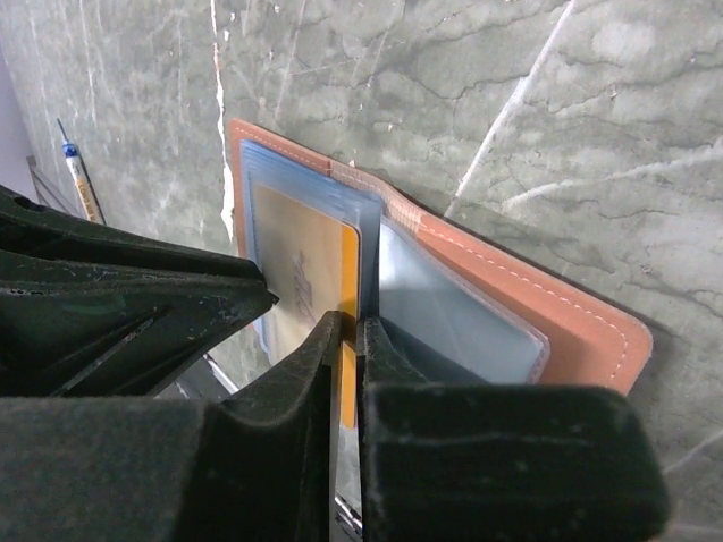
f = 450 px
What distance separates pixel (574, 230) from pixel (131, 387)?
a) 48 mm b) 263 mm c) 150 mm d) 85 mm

c)

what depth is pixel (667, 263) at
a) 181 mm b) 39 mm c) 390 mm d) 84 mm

d)

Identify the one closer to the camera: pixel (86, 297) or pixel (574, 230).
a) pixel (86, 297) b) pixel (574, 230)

b)

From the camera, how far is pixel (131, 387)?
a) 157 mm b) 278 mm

a)

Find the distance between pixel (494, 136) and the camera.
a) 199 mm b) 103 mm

b)

